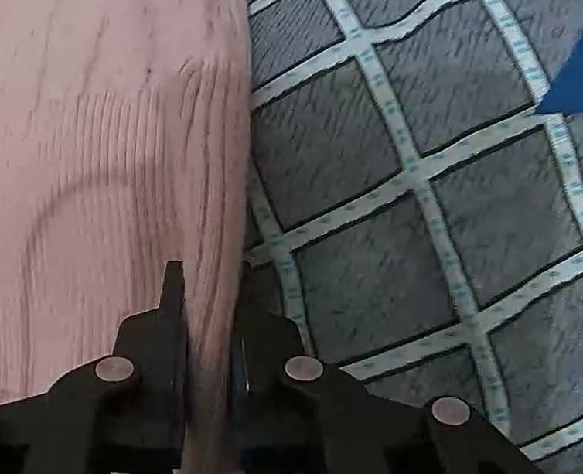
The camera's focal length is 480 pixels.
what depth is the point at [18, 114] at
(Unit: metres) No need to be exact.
I'd estimate 0.15 metres.
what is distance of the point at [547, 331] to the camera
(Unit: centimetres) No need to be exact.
Close to 10 centimetres.
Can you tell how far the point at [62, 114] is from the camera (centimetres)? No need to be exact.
It's roughly 14 centimetres from the lens.
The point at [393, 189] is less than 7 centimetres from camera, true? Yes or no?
No
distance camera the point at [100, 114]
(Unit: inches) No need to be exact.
5 inches, roughly.
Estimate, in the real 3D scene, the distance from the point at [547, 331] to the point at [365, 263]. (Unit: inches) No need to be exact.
That's roughly 2 inches.
